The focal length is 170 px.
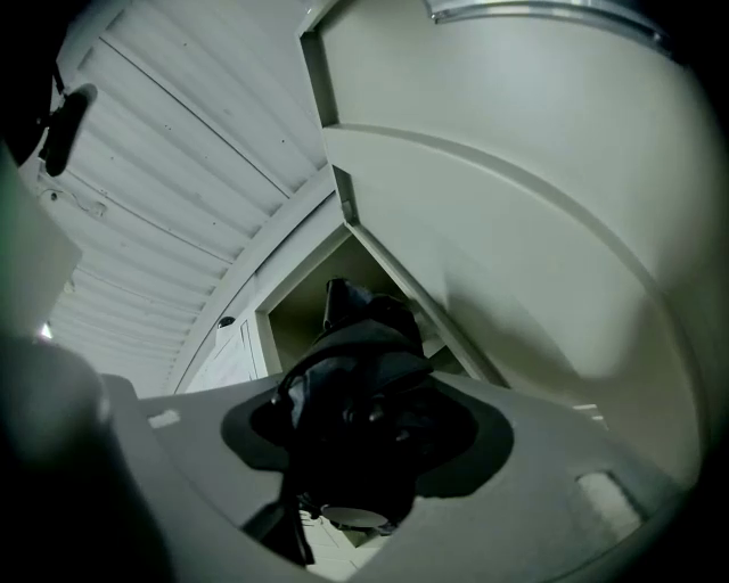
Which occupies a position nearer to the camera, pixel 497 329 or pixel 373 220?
pixel 497 329

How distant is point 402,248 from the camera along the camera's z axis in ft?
0.564

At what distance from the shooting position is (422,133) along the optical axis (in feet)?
0.234

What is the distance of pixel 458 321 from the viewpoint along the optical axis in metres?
0.141

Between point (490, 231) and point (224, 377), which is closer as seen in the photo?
point (490, 231)

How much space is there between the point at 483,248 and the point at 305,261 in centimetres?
26.0

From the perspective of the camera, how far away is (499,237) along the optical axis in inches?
2.42

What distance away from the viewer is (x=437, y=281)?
0.143 meters

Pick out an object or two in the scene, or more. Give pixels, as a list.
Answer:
- umbrella [359,393]

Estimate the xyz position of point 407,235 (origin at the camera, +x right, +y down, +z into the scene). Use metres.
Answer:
(0.037, -0.045, 0.148)

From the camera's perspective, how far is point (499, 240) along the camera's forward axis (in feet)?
0.205

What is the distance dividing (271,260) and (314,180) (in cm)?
63.4

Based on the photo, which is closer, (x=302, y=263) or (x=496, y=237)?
(x=496, y=237)

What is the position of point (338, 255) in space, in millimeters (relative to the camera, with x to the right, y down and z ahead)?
(-47, -53, 298)

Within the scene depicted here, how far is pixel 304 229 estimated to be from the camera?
42.34 inches

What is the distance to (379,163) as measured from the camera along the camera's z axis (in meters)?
0.106

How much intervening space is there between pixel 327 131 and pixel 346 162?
45mm

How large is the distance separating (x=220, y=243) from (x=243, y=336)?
3.868 feet
